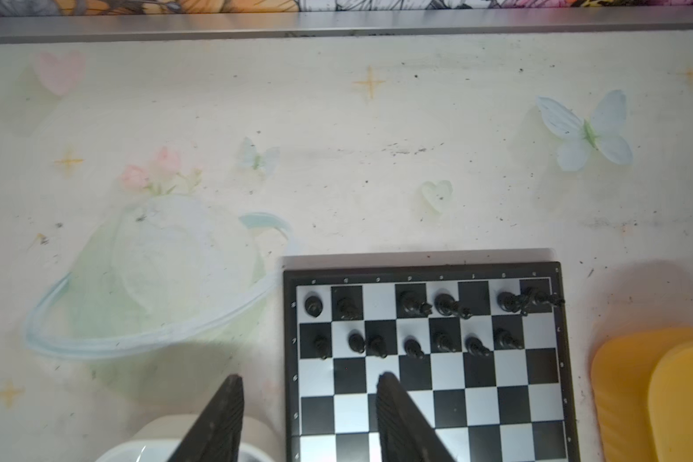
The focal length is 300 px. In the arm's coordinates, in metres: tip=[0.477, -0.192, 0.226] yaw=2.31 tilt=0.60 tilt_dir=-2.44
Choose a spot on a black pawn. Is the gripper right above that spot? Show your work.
Black pawn: at (312, 303)
Spot straight below the gripper: (303, 309)
Gap right in the picture ≈ 0.008 m
Gap up in the picture ≈ 0.006 m
Picture right, in the arm's axes = (cos(yaw), sin(yaw)) = (cos(2.31), sin(2.31)) = (-0.674, 0.739)
Picture up, in the arm's axes = (-sin(yaw), cos(yaw)) = (-0.739, -0.674)
Move = gap right · picture right + gap up · picture up = 0.008 · (-0.674, 0.739) + 0.006 · (-0.739, -0.674) = (-0.010, 0.002) m
Goal = tip + move = (0.477, -0.192) + (-0.010, 0.002) = (0.467, -0.190) m
Distance to move = √((-0.010)² + 0.002²) = 0.010 m
Lined up (within 0.02 m)? 0.010 < 0.02, so yes
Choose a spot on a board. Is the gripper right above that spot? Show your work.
Board: at (495, 403)
Spot straight below the gripper: (303, 309)
Gap right in the picture ≈ 0.185 m
Gap up in the picture ≈ -0.085 m
Picture right, in the arm's axes = (cos(yaw), sin(yaw)) = (cos(2.31), sin(2.31)) = (-0.674, 0.739)
Picture up, in the arm's axes = (-sin(yaw), cos(yaw)) = (-0.739, -0.674)
Move = gap right · picture right + gap up · picture up = 0.185 · (-0.674, 0.739) + (-0.085) · (-0.739, -0.674) = (-0.062, 0.194) m
Goal = tip + move = (0.477, -0.192) + (-0.062, 0.194) = (0.415, 0.002) m
Distance to move = √((-0.062)² + 0.194²) = 0.204 m
Lined up (within 0.02 m)? 0.204 ≥ 0.02, so no
